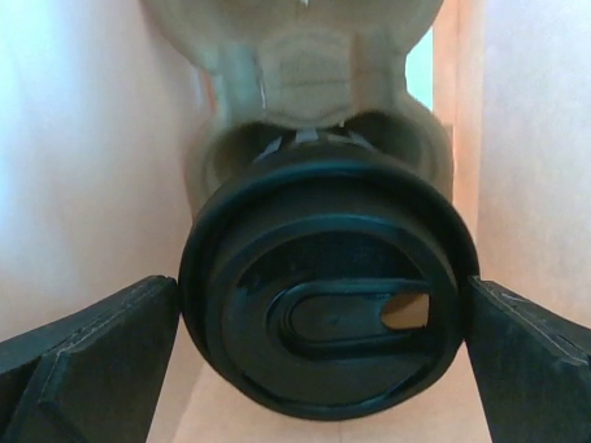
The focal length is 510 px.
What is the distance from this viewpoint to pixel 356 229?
12.2cm

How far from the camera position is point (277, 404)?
0.148 m

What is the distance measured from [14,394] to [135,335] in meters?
0.045

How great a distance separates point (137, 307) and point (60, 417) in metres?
0.036

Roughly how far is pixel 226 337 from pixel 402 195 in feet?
0.195

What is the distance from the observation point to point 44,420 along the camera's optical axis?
0.084 meters

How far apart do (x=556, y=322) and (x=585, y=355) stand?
0.017m

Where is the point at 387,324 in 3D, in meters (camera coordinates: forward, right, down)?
(0.138, 0.025, 0.028)

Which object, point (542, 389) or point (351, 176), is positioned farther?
point (351, 176)

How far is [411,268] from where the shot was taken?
0.129 m

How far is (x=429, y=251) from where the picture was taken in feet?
0.412

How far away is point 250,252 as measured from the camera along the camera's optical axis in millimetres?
126

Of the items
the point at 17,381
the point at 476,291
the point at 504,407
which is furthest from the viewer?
the point at 476,291

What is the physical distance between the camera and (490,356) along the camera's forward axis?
12.5cm

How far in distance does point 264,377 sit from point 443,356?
0.164 feet

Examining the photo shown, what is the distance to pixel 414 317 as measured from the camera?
0.137m

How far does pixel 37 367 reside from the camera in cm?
8.3

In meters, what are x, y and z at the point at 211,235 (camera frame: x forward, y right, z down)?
(0.138, -0.022, 0.004)

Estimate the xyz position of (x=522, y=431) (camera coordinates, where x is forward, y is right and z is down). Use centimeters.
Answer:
(10.6, 4.8, 4.4)

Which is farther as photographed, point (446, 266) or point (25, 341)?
point (446, 266)

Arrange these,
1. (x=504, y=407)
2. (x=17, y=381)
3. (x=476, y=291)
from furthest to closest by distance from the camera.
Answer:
(x=476, y=291) > (x=504, y=407) > (x=17, y=381)

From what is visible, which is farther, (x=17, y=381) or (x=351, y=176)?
(x=351, y=176)

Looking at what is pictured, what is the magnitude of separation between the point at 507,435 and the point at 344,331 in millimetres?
46
